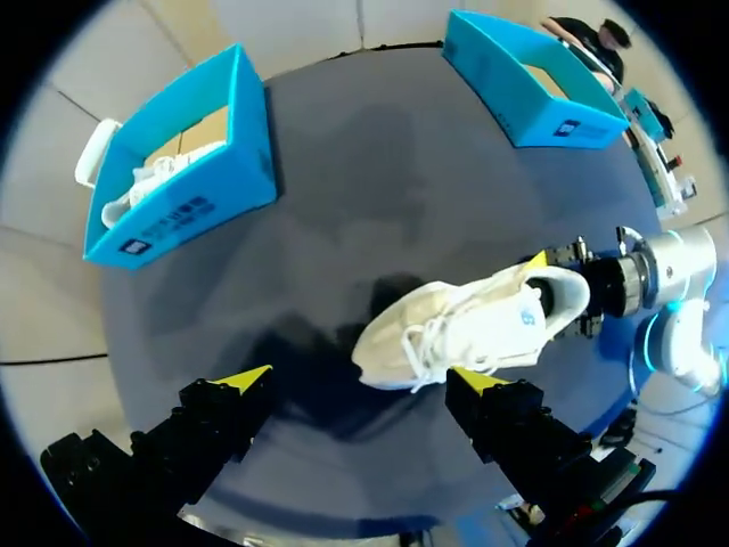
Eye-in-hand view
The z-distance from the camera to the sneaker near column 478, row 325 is 19.9 centimetres.
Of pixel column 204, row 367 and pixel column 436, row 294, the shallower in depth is pixel column 436, row 294.
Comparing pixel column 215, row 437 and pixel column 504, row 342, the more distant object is pixel column 504, row 342.
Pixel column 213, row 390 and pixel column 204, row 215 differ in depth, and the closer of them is pixel column 213, row 390.
